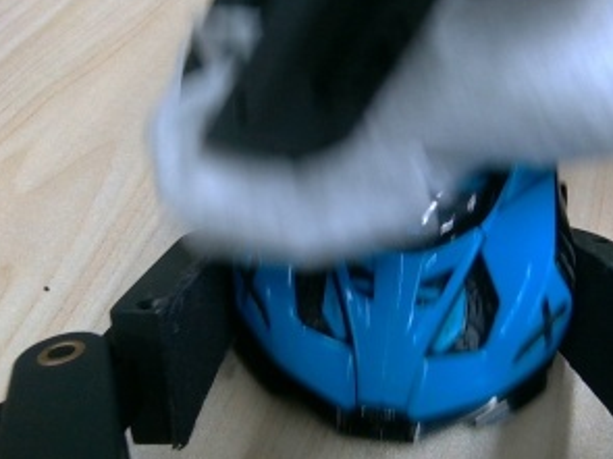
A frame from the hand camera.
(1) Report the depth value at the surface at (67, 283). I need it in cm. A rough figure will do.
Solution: Approximately 12 centimeters
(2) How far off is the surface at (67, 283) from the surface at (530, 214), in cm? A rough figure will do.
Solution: Approximately 11 centimeters
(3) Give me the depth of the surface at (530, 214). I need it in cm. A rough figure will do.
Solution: Approximately 8 centimeters
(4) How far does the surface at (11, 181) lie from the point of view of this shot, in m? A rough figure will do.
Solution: Approximately 0.13 meters
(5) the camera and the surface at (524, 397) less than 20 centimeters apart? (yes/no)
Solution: Yes
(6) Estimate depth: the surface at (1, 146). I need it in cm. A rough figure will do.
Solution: Approximately 14 centimeters
